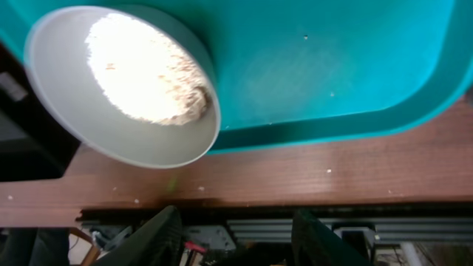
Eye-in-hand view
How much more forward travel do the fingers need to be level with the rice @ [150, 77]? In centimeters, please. 10.5 centimeters.
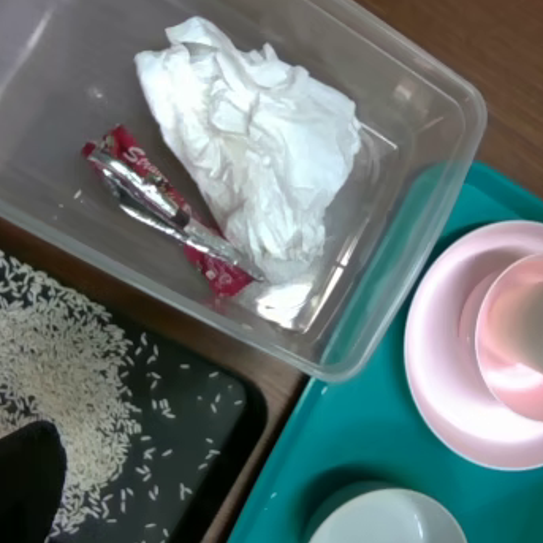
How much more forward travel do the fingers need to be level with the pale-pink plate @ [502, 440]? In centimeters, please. 22.6 centimeters.
